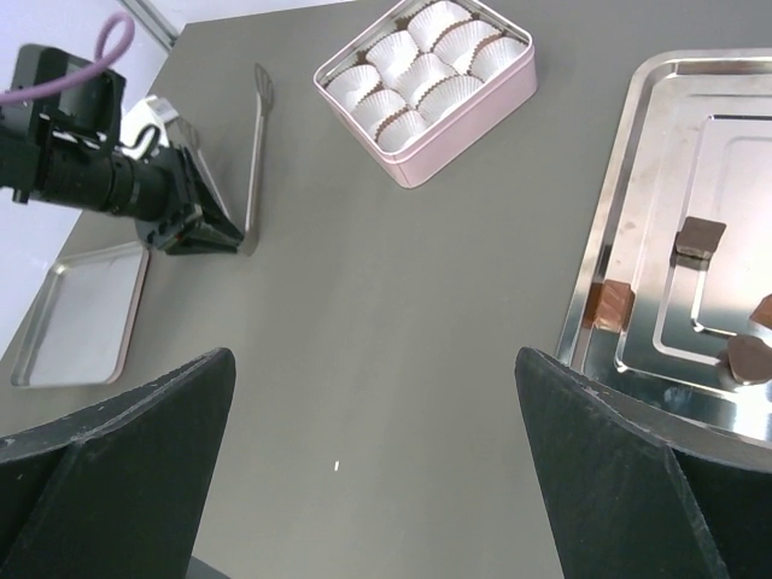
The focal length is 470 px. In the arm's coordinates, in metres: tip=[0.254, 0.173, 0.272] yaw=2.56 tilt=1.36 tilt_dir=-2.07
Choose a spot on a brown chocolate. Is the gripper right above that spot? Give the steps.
Brown chocolate: pixel (697, 238)
Where the gripper would land: (499, 462)
Offset right in the image ≈ 0.171 m
Offset up in the image ≈ 0.152 m
Image right, in the arm's axes = (cos(yaw), sin(yaw)) = (cos(2.56), sin(2.56)) = (-0.836, 0.549)
Image up, in the arm's axes = (-sin(yaw), cos(yaw)) = (-0.549, -0.836)
Move = offset right × image right + offset up × image up = 0.171 × (-0.836, 0.549) + 0.152 × (-0.549, -0.836) = (-0.226, -0.033) m
Goal = tip + move = (0.254, 0.173) + (-0.226, -0.033) = (0.028, 0.140) m
Distance to move = √((-0.226)² + (-0.033)²) = 0.228 m
Lined up (within 0.02 m)? 0.228 ≥ 0.02, so no
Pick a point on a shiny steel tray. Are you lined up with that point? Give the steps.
Shiny steel tray: pixel (692, 147)
Where the gripper would land: (499, 462)
Offset right in the image ≈ 0.194 m
Offset up in the image ≈ 0.246 m
Image right, in the arm's axes = (cos(yaw), sin(yaw)) = (cos(2.56), sin(2.56)) = (-0.836, 0.549)
Image up, in the arm's axes = (-sin(yaw), cos(yaw)) = (-0.549, -0.836)
Move = offset right × image right + offset up × image up = 0.194 × (-0.836, 0.549) + 0.246 × (-0.549, -0.836) = (-0.297, -0.099) m
Goal = tip + move = (0.254, 0.173) + (-0.297, -0.099) = (-0.043, 0.074) m
Distance to move = √((-0.297)² + (-0.099)²) = 0.313 m
Lined up (within 0.02 m)? 0.313 ≥ 0.02, so no
